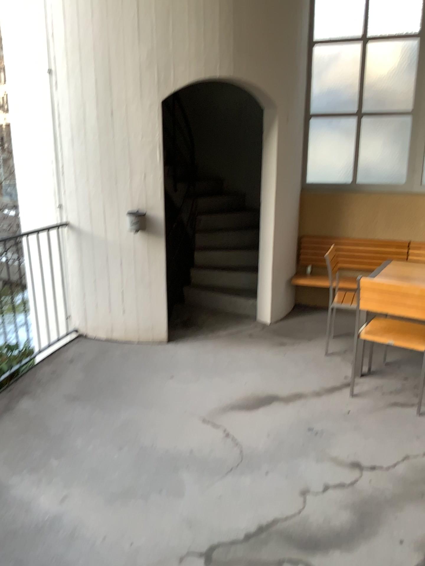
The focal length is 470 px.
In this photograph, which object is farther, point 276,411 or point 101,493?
point 276,411

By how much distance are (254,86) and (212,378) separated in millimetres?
2387

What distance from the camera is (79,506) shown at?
2.18 meters

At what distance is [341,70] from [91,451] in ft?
13.7

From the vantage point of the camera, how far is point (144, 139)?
12.1 feet

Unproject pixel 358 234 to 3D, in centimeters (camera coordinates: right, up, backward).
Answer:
(151, 44, -484)

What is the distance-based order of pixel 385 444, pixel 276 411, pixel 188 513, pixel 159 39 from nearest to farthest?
1. pixel 188 513
2. pixel 385 444
3. pixel 276 411
4. pixel 159 39

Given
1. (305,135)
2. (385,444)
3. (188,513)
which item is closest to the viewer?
(188,513)

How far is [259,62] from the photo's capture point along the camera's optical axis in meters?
3.87

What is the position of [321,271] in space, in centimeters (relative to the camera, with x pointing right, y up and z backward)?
(116, 5, -500)

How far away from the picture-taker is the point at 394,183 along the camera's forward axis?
15.7 feet

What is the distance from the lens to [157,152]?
146 inches

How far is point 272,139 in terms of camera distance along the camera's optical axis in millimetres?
4238

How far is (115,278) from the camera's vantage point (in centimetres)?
401

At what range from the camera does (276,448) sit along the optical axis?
263 centimetres

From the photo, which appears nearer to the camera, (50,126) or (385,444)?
(385,444)

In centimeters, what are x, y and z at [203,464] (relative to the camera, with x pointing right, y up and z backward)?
(-4, -100, -249)

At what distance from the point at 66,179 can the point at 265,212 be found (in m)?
1.82

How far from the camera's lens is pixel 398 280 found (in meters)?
3.11

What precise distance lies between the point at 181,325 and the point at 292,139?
2.05 m

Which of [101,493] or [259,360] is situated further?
[259,360]

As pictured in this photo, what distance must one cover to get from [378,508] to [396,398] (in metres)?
1.12

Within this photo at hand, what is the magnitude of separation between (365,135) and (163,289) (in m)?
2.63
